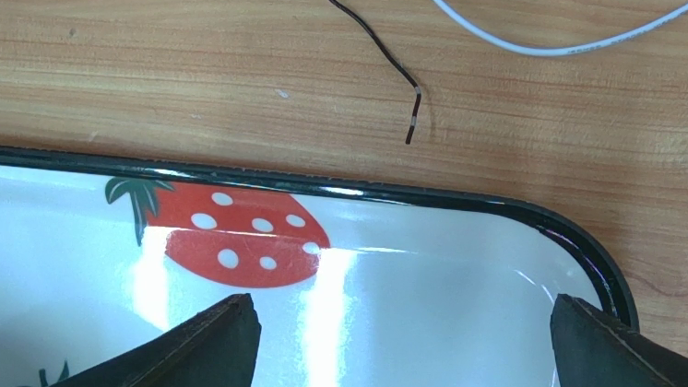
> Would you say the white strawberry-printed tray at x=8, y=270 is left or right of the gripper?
Left, no doubt.
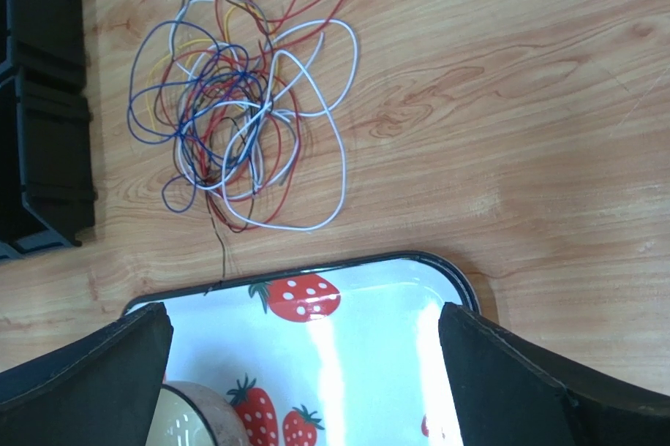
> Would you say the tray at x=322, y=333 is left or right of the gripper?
Right, no doubt.
